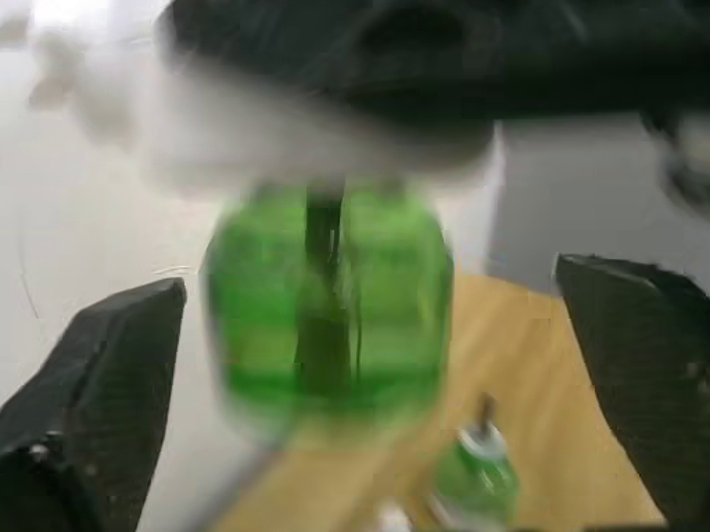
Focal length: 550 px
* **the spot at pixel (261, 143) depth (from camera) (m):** 0.069
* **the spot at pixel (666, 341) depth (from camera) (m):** 0.075
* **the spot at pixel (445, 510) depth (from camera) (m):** 0.303
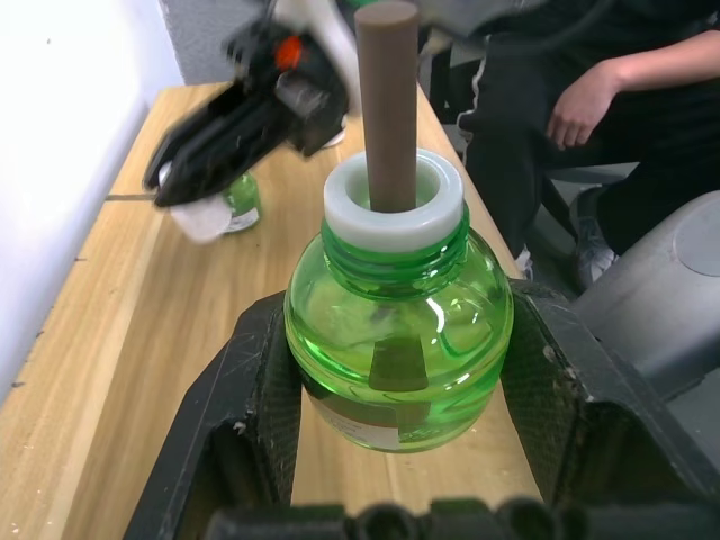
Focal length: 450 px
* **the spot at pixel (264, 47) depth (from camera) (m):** 0.185
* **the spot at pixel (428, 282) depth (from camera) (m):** 0.068
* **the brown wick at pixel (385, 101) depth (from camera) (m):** 0.058
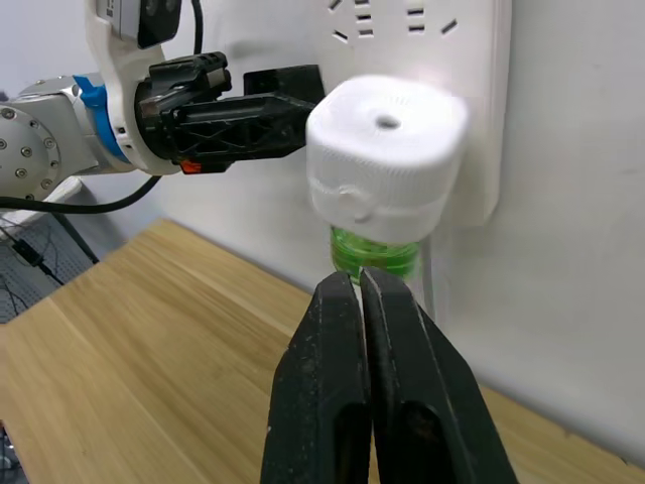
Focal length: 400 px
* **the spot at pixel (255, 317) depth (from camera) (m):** 0.428
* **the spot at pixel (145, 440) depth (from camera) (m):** 0.348
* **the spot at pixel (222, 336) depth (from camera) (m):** 0.418
